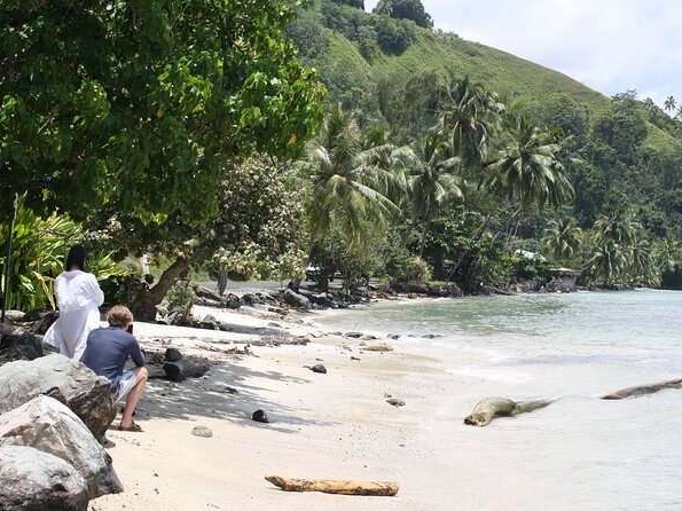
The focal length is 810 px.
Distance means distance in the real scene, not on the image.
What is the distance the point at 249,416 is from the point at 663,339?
2119cm

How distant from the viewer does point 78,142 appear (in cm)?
855

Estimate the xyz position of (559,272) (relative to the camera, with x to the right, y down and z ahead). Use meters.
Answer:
(21.57, 1.64, 79.26)

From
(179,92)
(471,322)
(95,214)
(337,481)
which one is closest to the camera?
(337,481)

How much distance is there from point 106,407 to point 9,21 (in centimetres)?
478

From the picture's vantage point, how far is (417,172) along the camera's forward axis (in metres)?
55.3

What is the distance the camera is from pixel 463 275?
62.6 meters

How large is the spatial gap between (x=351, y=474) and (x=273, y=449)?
850 mm

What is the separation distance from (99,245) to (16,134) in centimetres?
1002

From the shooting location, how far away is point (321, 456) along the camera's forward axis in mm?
7717

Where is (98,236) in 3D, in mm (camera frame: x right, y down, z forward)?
(-5189, -404, 17295)

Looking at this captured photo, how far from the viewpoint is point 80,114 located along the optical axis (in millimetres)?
8116

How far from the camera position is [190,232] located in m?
17.3

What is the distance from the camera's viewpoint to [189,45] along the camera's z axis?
9.69 m

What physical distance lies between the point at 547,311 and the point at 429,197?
585 inches

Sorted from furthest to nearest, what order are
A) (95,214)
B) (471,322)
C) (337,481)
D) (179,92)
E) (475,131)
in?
(475,131) > (471,322) > (95,214) > (179,92) > (337,481)

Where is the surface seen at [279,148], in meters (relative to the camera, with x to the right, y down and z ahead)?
(-0.70, -1.22, 9.20)

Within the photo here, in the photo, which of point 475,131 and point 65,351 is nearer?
point 65,351

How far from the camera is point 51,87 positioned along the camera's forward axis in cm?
786

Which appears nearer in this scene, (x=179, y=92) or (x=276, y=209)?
(x=179, y=92)

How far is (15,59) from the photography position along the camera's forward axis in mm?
8289

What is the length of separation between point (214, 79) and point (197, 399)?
146 inches
